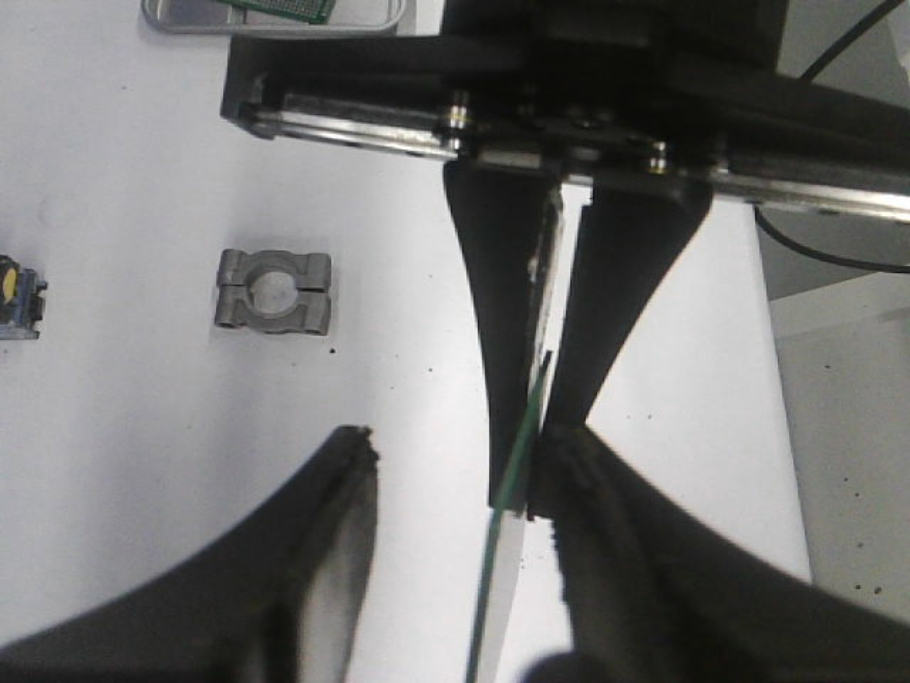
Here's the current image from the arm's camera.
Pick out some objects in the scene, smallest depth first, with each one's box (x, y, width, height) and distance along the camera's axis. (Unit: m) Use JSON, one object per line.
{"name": "black electronic component", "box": [0, 255, 47, 85], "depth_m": 0.324}
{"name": "gray metal clamp", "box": [215, 249, 116, 87], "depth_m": 0.339}

